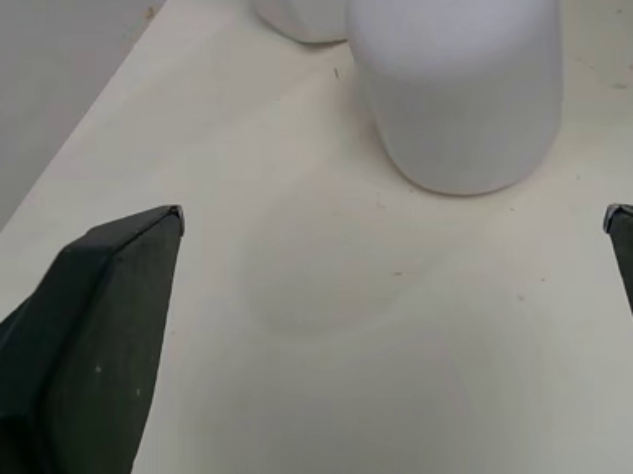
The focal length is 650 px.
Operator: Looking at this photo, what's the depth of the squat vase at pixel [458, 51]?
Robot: 14.5 cm.
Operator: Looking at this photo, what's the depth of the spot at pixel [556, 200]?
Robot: 18.5 cm.
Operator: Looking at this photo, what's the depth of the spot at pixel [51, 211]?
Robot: 24.2 cm.
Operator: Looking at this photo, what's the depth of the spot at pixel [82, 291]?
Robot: 7.0 cm.
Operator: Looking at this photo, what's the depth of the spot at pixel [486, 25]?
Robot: 14.2 cm.
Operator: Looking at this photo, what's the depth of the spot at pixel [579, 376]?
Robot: 15.1 cm.
